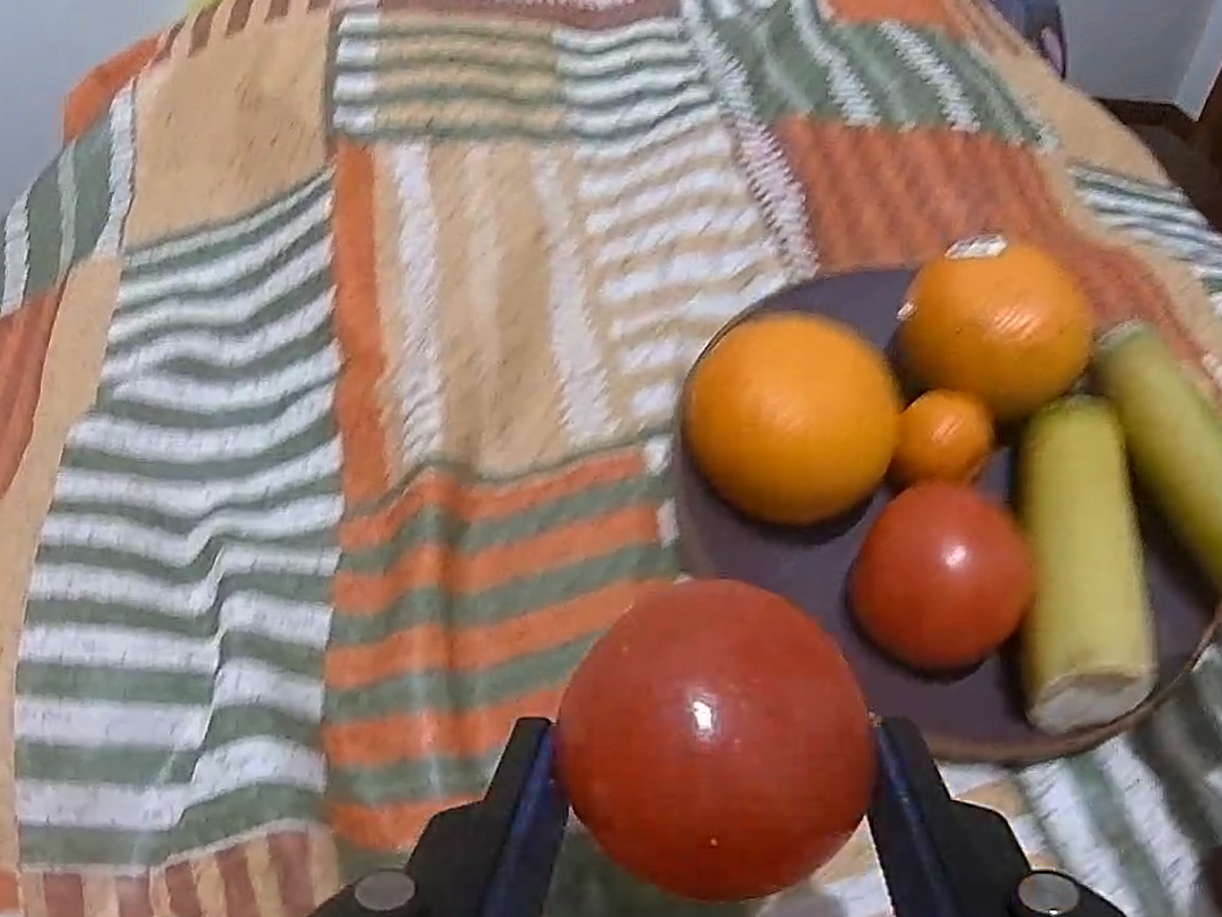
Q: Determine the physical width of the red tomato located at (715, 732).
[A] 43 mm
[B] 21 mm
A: [A]
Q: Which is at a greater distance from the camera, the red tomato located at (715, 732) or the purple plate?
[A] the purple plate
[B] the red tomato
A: [A]
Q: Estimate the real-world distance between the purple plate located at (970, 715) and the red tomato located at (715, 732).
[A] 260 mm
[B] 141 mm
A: [B]
